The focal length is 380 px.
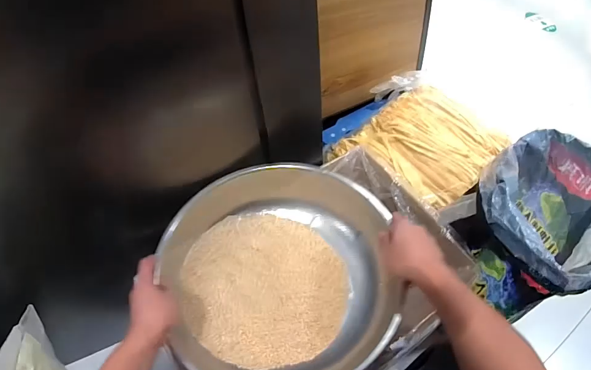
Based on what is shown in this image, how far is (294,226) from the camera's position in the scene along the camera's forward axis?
0.65m

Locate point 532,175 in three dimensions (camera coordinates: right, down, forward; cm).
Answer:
(43.7, -2.2, 58.9)

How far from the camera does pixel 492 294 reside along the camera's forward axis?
1.863 feet

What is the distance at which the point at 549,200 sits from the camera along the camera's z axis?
1.969 feet

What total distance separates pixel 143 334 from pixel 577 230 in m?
0.73

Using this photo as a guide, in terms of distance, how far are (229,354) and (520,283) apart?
1.525 feet

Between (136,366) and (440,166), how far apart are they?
2.689 ft

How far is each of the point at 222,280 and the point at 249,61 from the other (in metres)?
0.34

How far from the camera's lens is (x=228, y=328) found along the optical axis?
1.800 feet

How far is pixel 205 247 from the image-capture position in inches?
24.29

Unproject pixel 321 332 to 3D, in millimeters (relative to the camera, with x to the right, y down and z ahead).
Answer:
(43, 226, 547)

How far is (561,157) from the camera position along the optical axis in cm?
53.4

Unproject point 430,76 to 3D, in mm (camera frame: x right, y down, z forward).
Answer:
(448, -359, 1151)

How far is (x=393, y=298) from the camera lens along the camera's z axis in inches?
19.93

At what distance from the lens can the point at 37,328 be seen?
1.278 feet

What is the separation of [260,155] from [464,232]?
0.39 meters

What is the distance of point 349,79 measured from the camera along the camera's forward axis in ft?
3.59
